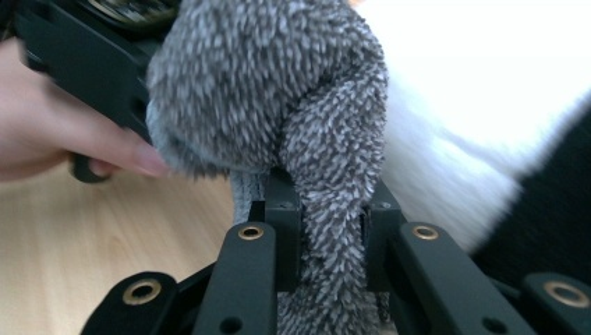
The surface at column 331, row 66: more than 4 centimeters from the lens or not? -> yes
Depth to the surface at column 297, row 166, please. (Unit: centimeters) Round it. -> The estimated depth of the surface at column 297, row 166 from the camera is 8 centimeters.
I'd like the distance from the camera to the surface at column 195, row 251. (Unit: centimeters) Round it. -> The distance between the lens and the surface at column 195, row 251 is 18 centimeters.
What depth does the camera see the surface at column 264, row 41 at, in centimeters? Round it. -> The estimated depth of the surface at column 264, row 41 from the camera is 7 centimeters.
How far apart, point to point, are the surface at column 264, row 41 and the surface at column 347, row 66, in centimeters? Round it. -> Going straight from the surface at column 264, row 41 to the surface at column 347, row 66 covers 2 centimeters.
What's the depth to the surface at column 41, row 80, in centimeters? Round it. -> The picture puts the surface at column 41, row 80 at a depth of 13 centimeters.
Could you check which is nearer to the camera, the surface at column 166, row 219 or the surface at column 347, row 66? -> The surface at column 166, row 219 and the surface at column 347, row 66 differ in depth, and the closer of them is the surface at column 347, row 66.
